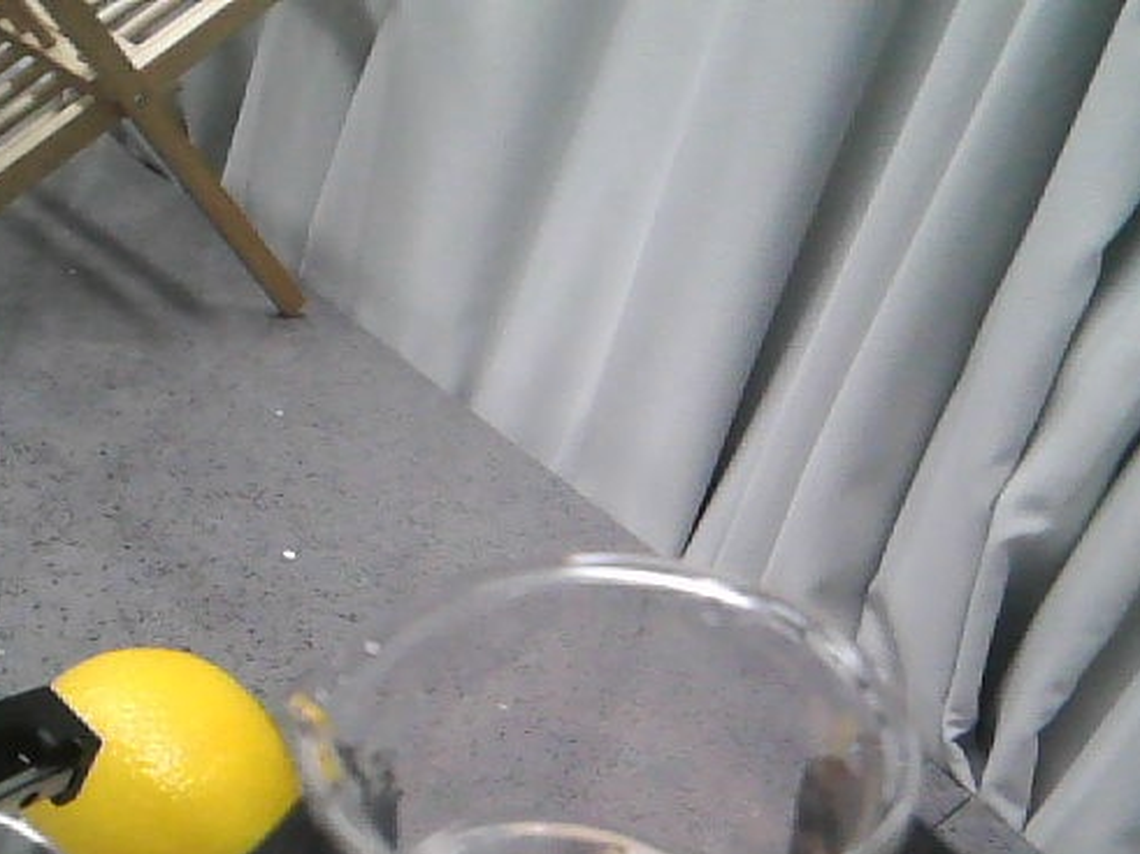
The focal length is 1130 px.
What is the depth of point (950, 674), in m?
0.555
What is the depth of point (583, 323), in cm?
69.6
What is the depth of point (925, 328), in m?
0.537
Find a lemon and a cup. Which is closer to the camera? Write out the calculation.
Lemon: at (189, 783), depth ≈ 29.4 cm
Cup: at (611, 787), depth ≈ 12.5 cm
Compare the depths: 12.5 < 29.4
Answer: cup
